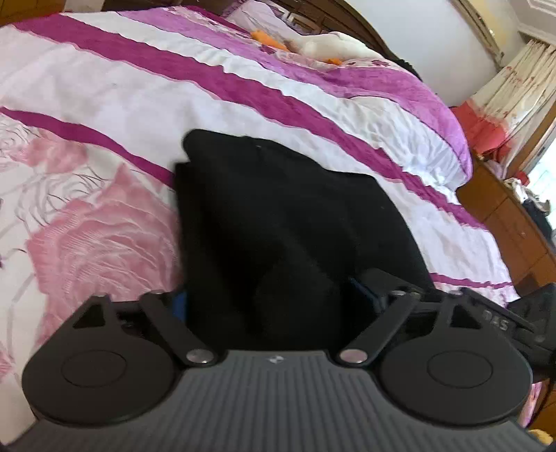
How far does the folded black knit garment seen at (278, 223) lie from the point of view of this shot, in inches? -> about 6.2 inches
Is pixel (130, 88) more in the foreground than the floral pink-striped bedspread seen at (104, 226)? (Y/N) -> N
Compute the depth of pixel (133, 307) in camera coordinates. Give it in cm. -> about 8.3 centimetres
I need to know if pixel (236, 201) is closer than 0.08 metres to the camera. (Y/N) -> N
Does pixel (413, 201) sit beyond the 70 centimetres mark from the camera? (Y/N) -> N
